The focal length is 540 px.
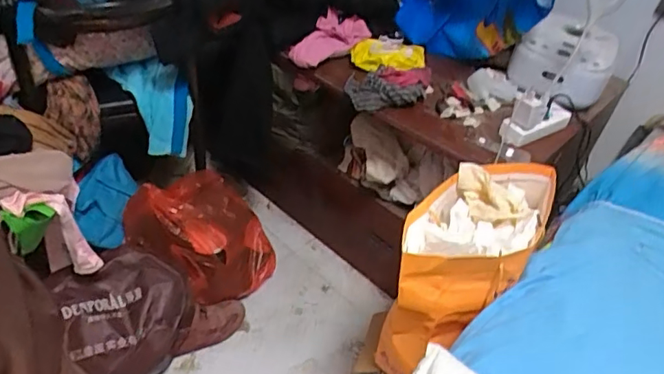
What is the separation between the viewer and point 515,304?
79.5 centimetres

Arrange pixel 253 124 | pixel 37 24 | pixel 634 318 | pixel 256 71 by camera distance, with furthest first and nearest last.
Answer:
1. pixel 253 124
2. pixel 256 71
3. pixel 37 24
4. pixel 634 318

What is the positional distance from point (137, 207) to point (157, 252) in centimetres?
11.5

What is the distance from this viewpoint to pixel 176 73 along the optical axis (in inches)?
48.78

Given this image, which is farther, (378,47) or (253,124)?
(253,124)

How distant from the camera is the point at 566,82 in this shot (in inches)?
43.23

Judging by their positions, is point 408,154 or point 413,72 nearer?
point 413,72

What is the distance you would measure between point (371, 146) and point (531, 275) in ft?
1.910

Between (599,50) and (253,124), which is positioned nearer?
(599,50)

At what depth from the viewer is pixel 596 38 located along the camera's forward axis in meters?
1.051

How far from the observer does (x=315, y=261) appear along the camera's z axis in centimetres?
150.0

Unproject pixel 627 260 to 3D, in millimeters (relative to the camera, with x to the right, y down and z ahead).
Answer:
(466, 115, 854)

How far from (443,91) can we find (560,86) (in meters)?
0.230

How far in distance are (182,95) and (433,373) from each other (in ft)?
2.947

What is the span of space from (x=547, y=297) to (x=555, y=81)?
18.41 inches

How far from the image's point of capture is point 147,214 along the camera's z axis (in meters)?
1.265

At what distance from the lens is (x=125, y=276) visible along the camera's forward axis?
1.206 meters

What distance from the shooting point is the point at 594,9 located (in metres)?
1.018

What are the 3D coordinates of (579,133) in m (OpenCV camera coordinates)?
(0.513, -0.112, 1.123)

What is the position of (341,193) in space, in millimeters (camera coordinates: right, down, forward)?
(25, 17, 1381)

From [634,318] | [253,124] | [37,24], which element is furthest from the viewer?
[253,124]

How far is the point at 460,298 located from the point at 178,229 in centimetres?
69.4

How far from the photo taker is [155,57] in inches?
47.07
